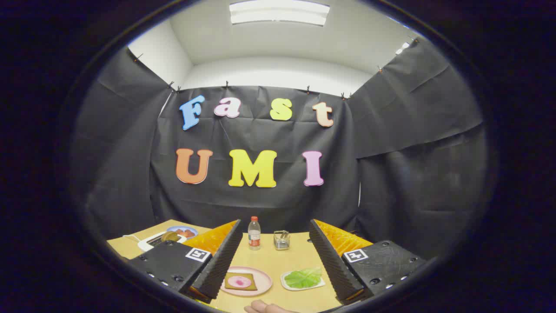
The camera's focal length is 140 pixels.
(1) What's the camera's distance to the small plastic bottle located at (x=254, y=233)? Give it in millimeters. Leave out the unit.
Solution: 575
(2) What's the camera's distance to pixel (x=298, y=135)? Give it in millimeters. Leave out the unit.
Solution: 1134
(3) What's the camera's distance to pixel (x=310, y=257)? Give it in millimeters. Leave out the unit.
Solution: 505
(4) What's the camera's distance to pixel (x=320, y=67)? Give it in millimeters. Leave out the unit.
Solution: 1572
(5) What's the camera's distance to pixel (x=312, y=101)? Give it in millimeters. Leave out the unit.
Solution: 1223
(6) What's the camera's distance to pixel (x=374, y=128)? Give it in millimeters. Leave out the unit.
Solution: 912
